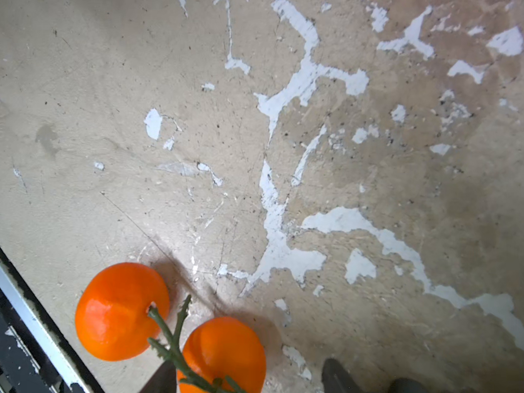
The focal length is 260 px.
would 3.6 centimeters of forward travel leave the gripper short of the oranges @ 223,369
no
